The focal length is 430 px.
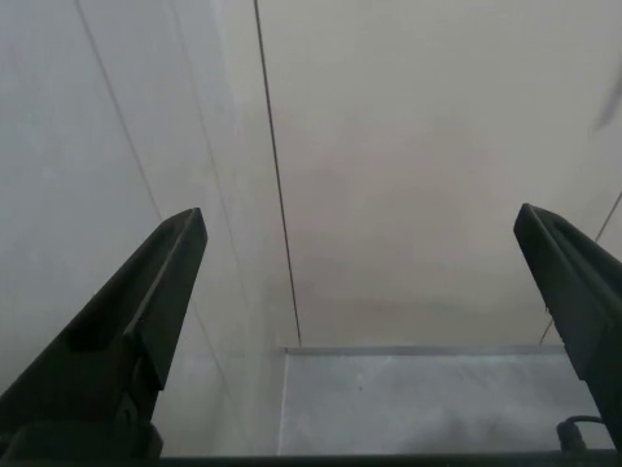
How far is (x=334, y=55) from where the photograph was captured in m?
0.36

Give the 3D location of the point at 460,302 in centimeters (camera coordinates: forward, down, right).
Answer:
(58.6, 9.8, 21.3)

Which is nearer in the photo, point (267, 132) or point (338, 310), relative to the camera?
point (267, 132)

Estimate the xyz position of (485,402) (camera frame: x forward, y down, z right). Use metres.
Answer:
(0.698, 0.289, 0.298)

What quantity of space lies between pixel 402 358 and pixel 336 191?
427 mm

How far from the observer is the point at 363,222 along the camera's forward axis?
49.2 cm

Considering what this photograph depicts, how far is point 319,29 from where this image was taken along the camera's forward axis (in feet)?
1.15

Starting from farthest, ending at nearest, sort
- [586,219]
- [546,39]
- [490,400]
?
[490,400] > [586,219] > [546,39]

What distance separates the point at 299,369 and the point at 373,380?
13.3 centimetres

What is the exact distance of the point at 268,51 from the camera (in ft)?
1.19

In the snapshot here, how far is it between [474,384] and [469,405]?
41mm

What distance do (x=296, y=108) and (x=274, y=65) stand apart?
1.74 inches

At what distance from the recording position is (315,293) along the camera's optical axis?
57.8 centimetres

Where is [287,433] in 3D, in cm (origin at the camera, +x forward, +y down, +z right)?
(67.6, 32.4, -3.8)

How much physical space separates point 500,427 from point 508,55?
58.7 cm

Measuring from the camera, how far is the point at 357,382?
2.407 ft

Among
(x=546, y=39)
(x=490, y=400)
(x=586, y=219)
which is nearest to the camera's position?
(x=546, y=39)

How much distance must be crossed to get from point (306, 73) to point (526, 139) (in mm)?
226

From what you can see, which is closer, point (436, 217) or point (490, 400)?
point (436, 217)

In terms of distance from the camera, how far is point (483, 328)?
635 mm

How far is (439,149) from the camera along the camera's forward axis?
0.42 m

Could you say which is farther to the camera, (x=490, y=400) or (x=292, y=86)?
(x=490, y=400)

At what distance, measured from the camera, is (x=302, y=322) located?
24.66 inches
